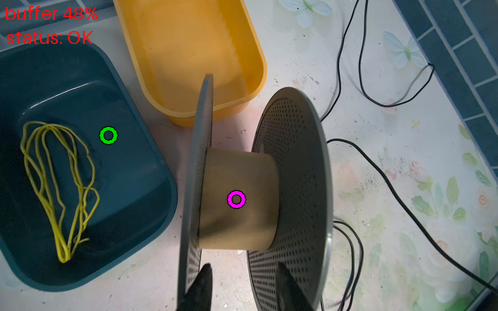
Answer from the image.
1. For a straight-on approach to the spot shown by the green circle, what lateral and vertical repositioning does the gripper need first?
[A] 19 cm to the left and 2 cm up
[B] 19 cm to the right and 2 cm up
[A] 19 cm to the left and 2 cm up
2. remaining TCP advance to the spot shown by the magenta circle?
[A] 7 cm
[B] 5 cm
[B] 5 cm
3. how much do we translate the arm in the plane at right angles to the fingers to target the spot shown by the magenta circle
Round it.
0 cm to the left and 1 cm up
